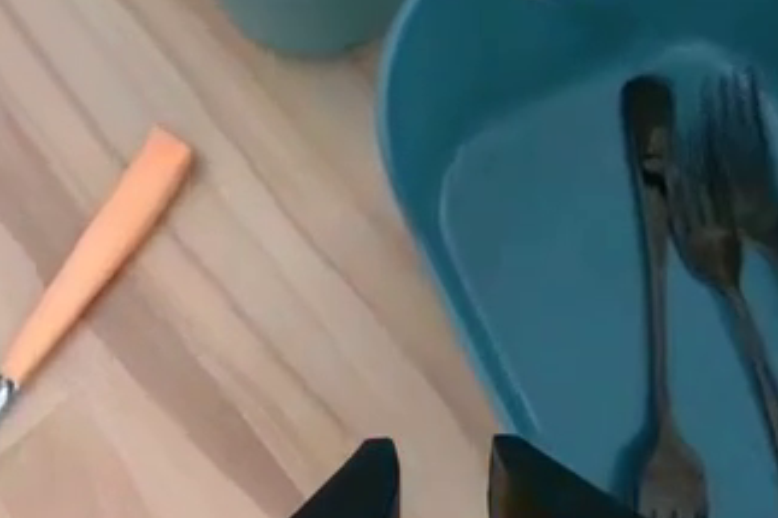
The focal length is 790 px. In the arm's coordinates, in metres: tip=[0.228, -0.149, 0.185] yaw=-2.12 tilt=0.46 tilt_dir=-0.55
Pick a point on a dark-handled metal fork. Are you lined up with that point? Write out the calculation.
Dark-handled metal fork: at (706, 239)
Going straight down, the gripper lands at: (406, 433)
Offset right in the image ≈ 0.115 m
Offset up in the image ≈ 0.074 m
Image right, in the arm's axes = (cos(yaw), sin(yaw)) = (cos(-2.12), sin(-2.12)) = (-0.522, -0.853)
Image up, in the arm's axes = (-sin(yaw), cos(yaw)) = (0.853, -0.522)
Move = offset right × image right + offset up × image up = 0.115 × (-0.522, -0.853) + 0.074 × (0.853, -0.522) = (0.003, -0.137) m
Goal = tip + move = (0.228, -0.149) + (0.003, -0.137) = (0.231, -0.286) m
Distance to move = √(0.003² + (-0.137)²) = 0.137 m
Lined up (within 0.02 m)? 0.137 ≥ 0.02, so no
